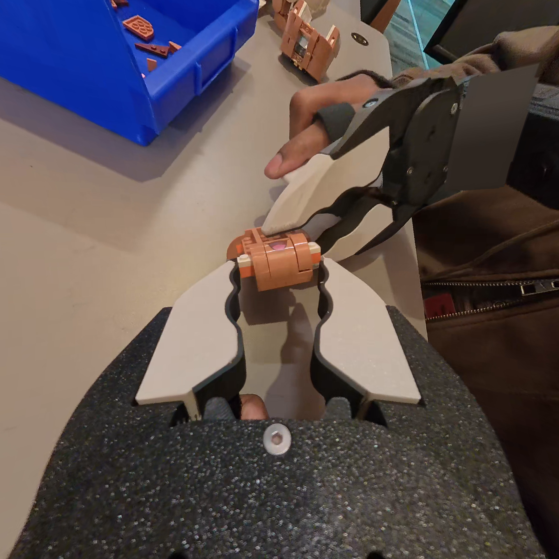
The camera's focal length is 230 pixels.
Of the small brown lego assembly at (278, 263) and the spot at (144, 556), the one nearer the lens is the spot at (144, 556).
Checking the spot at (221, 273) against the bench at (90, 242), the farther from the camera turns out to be the bench at (90, 242).
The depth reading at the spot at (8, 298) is 13.0 cm.
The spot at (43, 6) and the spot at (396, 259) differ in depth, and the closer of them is the spot at (43, 6).
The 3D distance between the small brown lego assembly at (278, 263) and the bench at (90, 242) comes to 12.7 cm.
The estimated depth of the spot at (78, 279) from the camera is 14.4 cm.
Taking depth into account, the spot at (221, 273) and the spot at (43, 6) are 16.3 cm apart.
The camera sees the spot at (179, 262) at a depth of 16.7 cm.
